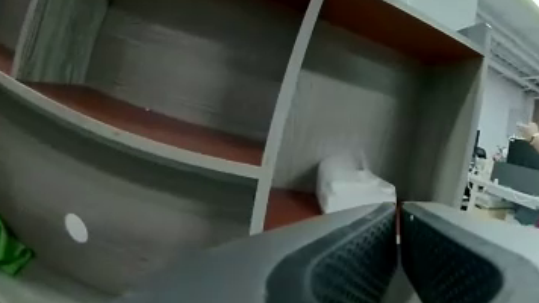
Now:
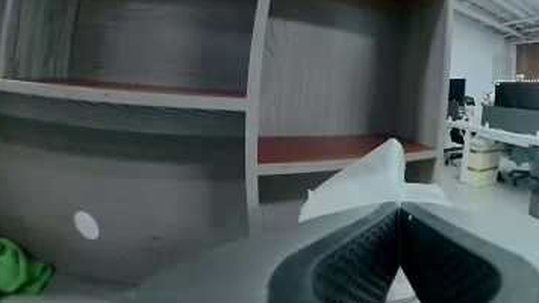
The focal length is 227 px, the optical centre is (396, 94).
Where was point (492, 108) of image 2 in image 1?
[504, 164]
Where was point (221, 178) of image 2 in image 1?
[226, 218]
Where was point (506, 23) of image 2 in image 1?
[526, 77]
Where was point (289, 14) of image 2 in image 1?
[318, 67]
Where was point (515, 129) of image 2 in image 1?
[524, 189]
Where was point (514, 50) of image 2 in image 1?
[531, 105]
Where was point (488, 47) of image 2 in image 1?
[506, 100]
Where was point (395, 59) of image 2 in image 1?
[417, 122]
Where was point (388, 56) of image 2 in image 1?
[410, 119]
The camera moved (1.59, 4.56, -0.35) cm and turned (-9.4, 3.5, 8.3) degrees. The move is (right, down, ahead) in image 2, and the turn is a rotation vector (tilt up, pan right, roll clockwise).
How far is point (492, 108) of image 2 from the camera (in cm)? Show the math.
Match in image 1: (504, 164)
Lens distortion: too large to triangulate
Depth ≈ 242.9 cm
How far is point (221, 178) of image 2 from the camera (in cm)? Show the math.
Match in image 1: (226, 218)
Lens distortion: too large to triangulate
Depth ≈ 27.9 cm
